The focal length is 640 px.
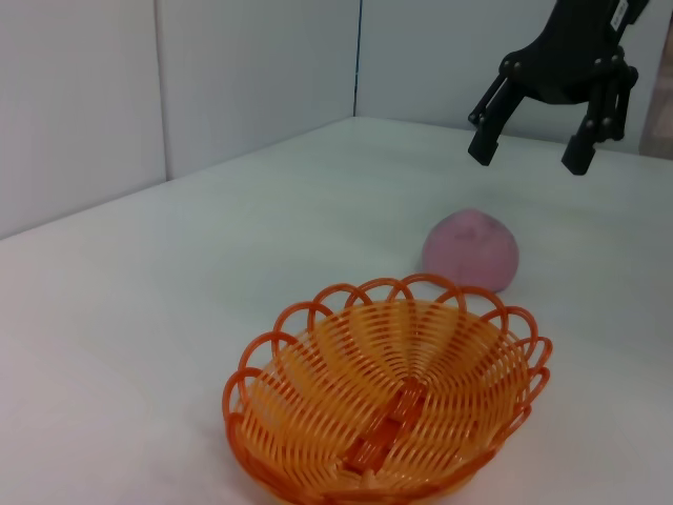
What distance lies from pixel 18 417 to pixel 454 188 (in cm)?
42.1

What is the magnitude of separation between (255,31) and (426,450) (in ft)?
1.593

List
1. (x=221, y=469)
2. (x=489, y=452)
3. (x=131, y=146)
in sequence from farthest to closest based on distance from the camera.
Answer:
(x=131, y=146) → (x=221, y=469) → (x=489, y=452)

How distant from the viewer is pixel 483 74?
76.0 cm

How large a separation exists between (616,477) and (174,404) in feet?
0.645

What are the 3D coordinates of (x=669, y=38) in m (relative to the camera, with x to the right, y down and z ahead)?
(0.360, -0.231, 0.685)

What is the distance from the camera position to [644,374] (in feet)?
1.100

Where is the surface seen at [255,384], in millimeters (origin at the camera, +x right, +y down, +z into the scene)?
(-31, 54, 270)

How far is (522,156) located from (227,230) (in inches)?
14.29

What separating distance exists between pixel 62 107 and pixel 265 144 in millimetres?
255

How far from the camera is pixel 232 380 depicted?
10.25 inches

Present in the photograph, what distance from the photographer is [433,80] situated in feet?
2.576

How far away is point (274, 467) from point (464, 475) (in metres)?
0.069

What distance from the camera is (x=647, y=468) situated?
27.2cm

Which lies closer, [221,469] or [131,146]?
[221,469]

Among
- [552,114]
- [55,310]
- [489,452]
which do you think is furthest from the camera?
[552,114]

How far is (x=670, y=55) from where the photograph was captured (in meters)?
0.717

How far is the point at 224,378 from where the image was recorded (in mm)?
324

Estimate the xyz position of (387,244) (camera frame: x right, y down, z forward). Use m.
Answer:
(0.044, -0.008, 0.479)

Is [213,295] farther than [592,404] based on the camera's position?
Yes

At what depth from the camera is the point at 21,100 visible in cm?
44.8

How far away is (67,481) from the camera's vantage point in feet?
0.850

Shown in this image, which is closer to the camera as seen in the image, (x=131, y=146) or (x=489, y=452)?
(x=489, y=452)
